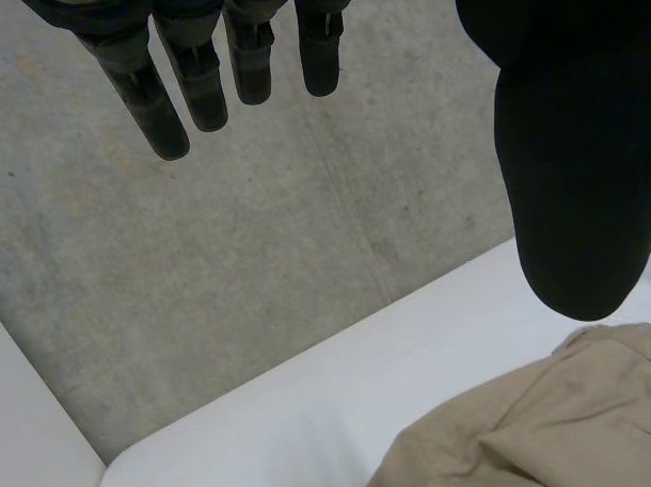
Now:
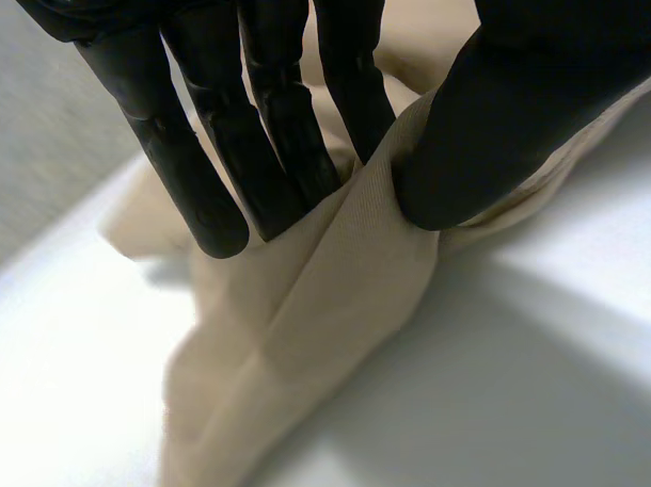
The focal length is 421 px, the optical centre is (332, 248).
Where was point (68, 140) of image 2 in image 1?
[263, 336]
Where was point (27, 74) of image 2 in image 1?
[254, 288]
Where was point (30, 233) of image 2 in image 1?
[210, 402]
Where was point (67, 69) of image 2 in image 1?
[281, 287]
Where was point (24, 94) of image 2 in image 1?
[246, 301]
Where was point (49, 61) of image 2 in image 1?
[271, 281]
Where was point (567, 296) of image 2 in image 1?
out of view
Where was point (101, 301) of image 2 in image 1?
out of view
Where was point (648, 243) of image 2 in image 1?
out of view
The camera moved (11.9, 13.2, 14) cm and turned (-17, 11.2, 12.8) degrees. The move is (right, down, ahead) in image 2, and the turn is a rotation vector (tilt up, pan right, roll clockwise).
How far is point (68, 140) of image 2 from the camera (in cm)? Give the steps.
In image 1: (263, 336)
Lens distortion: small
Corrected for the turn = (263, 336) rotated by (17, -11.2, -12.8) degrees = (186, 234)
Parallax in x = 186 - 68 = 118 px
Pixels from centre = 186 - 332 = -146 px
Depth = (focal length · move right - pixels from centre · move ahead) / parallax = (421 · 11.9 - (-146) · 14) / 118 = (5009.9 - (-2044)) / 118 = 7053.9 / 118 = 59.8 cm
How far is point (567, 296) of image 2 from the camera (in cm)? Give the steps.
In image 1: out of view, so can't triangulate
Depth ≈ 27.7 cm
